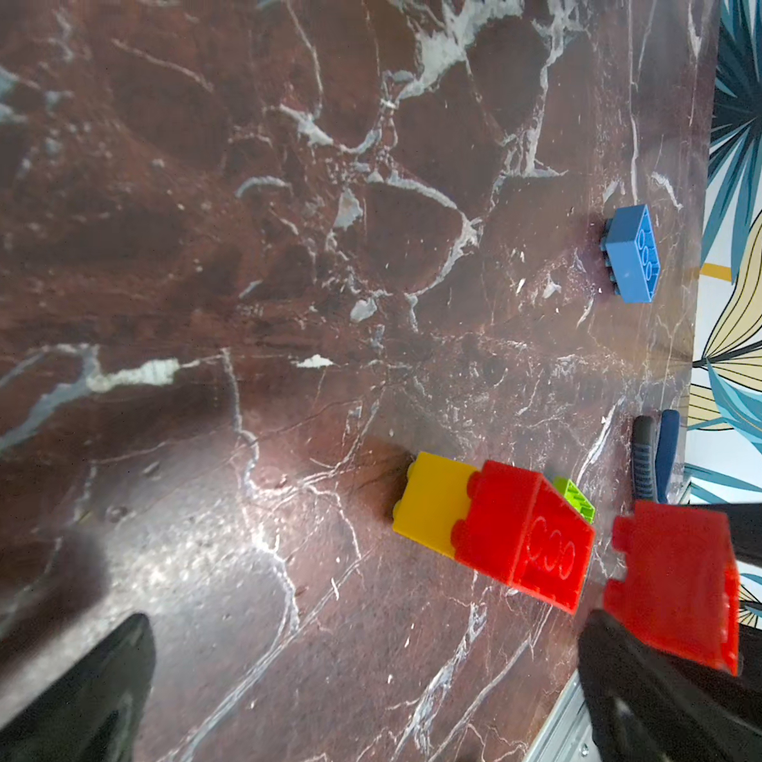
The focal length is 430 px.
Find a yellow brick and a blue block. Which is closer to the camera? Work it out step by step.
Yellow brick: at (434, 505), depth ≈ 16.3 cm
Blue block: at (631, 250), depth ≈ 29.9 cm
Comparison: 16.3 < 29.9
Closer: yellow brick
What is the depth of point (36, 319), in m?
0.092
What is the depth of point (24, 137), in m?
0.088
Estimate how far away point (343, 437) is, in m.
0.156
